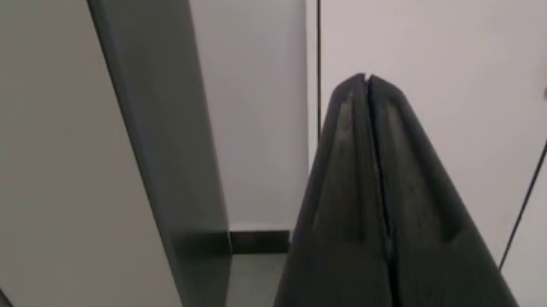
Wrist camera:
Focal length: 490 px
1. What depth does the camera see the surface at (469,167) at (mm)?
519 mm
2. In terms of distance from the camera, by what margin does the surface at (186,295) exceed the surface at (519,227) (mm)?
120 mm
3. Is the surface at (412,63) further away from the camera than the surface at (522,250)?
Nope
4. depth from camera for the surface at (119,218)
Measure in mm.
589 mm
